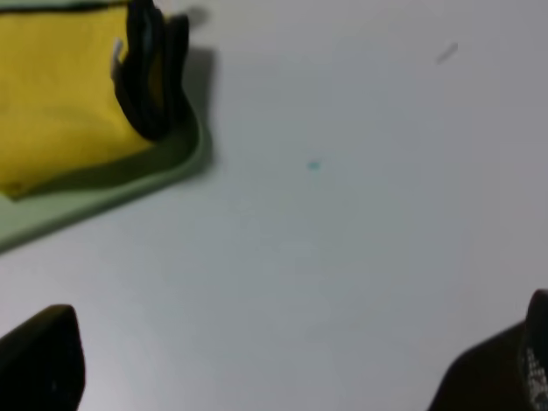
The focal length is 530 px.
Query: Does the spot at pixel (468,128) fall at a range of less than 50 centimeters from the camera?
Result: Yes.
Query: What is the distance between the camera and the spot at pixel (169,172) in cm?
Result: 41 centimeters.
Query: depth of the spot at pixel (96,231)
Measure in cm.
Result: 40 centimeters.
Query: which one is more distant the spot at pixel (186,75) or the spot at pixel (58,245)
Result: The spot at pixel (186,75).
Query: Tell me the distance from the camera to the spot at pixel (235,154). Measure in cm.
Result: 42 centimeters.
